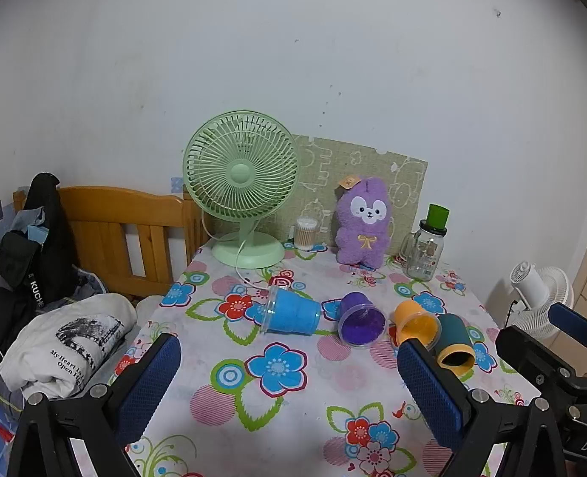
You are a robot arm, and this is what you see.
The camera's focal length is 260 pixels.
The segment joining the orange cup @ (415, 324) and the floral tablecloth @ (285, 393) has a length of 25 cm.
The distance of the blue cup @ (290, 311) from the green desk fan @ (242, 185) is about 24 cm.
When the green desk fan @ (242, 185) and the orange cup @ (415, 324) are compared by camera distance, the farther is the green desk fan.
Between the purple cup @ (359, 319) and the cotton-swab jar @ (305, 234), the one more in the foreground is the purple cup.
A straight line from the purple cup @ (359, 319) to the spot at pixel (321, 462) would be 24 cm long.
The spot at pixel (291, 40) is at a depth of 52 cm.
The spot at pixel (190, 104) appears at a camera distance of 58 cm.
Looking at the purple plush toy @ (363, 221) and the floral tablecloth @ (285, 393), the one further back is the purple plush toy.
